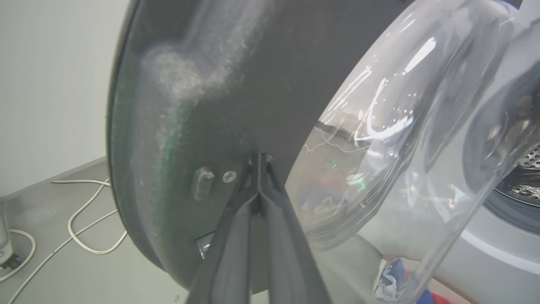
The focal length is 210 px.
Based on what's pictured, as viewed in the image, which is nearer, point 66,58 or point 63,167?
point 66,58

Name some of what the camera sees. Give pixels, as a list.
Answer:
- wall [41,84]

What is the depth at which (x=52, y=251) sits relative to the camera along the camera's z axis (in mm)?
567

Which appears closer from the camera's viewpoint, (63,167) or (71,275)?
(71,275)

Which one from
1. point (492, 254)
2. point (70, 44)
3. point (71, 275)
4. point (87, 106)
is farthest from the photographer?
point (87, 106)

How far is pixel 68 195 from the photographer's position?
0.739 m

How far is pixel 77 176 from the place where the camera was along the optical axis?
0.821 m

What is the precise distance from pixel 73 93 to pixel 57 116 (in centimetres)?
10.5

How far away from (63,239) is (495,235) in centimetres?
112.4

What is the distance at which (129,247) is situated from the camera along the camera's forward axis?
1.945 ft

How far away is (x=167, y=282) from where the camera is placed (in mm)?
524

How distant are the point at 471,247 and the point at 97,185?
117.6cm

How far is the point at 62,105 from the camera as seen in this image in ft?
2.312

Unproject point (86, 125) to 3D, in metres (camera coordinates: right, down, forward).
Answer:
(-0.703, -0.077, 0.780)

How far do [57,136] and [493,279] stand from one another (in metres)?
1.371

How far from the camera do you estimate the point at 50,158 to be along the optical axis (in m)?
0.759

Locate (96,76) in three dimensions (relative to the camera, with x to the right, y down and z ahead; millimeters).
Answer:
(-609, -246, 713)

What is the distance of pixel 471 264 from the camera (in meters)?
0.444
